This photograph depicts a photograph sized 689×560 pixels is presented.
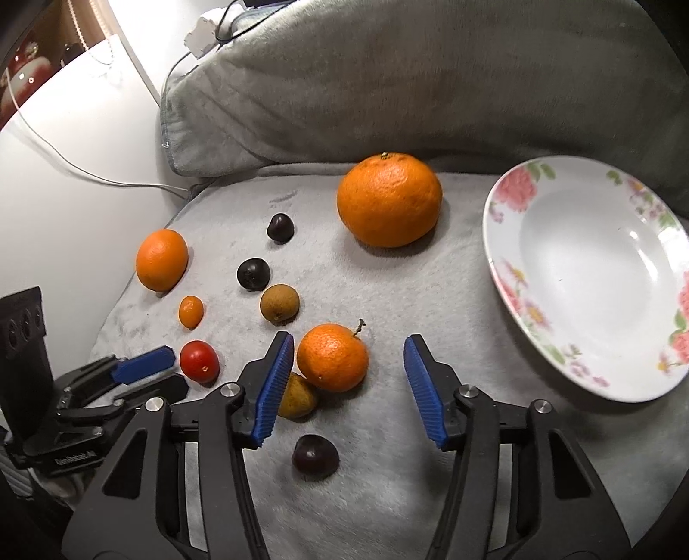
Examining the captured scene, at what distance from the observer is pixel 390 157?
0.16 m

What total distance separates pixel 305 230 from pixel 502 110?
0.19m

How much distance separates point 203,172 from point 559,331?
44.9 cm

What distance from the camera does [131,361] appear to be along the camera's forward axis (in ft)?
0.48

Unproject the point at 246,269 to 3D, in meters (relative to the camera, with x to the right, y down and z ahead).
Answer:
(-0.078, -0.002, 0.199)

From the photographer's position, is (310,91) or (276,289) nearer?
(276,289)

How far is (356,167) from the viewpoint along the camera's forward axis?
0.17 m

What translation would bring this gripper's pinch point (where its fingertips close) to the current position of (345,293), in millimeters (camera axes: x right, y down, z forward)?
(-2, -22, 46)

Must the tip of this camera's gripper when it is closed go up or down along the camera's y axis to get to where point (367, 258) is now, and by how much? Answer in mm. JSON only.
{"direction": "up", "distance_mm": 46}

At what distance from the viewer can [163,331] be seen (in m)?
0.22

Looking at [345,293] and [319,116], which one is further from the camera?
[319,116]

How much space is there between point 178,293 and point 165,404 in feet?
0.75

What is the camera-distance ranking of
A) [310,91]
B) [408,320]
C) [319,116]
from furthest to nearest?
[319,116] > [310,91] > [408,320]

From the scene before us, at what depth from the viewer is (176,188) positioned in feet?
1.27

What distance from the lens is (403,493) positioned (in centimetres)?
8.9

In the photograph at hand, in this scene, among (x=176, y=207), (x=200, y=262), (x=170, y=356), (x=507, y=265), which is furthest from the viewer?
(x=176, y=207)

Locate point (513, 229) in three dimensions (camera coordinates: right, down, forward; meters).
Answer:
(0.099, -0.025, 0.134)

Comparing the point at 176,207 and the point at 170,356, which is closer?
the point at 170,356

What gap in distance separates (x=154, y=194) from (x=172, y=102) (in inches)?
6.30

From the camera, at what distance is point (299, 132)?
0.854ft

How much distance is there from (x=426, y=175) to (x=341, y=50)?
4.97 inches

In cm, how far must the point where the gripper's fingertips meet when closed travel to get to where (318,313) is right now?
4.8

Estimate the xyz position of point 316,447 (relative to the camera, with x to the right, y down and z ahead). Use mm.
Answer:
(-14, 83, 105)

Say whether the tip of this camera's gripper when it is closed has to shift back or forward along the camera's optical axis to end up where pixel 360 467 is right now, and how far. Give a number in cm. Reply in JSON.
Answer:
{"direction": "back", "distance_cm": 2.5}

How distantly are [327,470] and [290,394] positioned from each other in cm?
4.3

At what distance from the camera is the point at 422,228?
0.536 ft

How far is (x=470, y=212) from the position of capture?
17.9 cm
